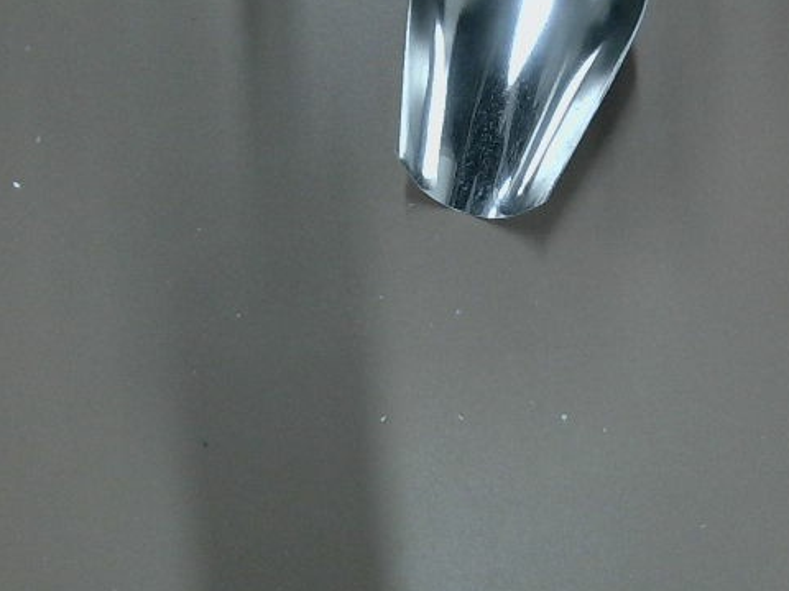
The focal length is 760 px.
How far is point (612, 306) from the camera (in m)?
0.348
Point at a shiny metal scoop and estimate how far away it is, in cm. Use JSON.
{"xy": [528, 2], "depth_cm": 32.0}
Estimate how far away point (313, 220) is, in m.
0.349
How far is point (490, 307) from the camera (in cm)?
34.9
